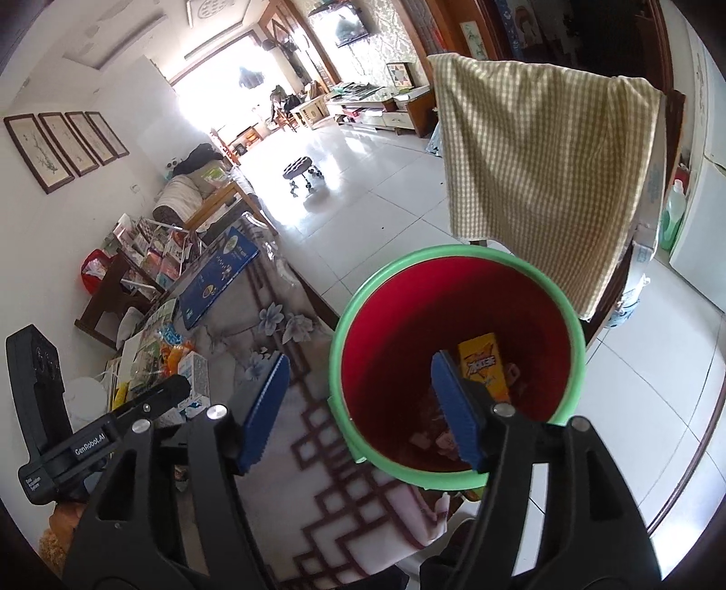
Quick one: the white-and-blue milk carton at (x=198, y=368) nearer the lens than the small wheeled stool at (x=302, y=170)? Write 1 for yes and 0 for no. 1
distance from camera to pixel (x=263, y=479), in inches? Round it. 11
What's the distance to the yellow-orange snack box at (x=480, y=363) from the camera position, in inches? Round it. 13
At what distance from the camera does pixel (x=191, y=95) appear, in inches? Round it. 132
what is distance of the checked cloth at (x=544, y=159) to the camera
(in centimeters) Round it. 33
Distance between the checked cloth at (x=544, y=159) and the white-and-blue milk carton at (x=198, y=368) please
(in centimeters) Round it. 66
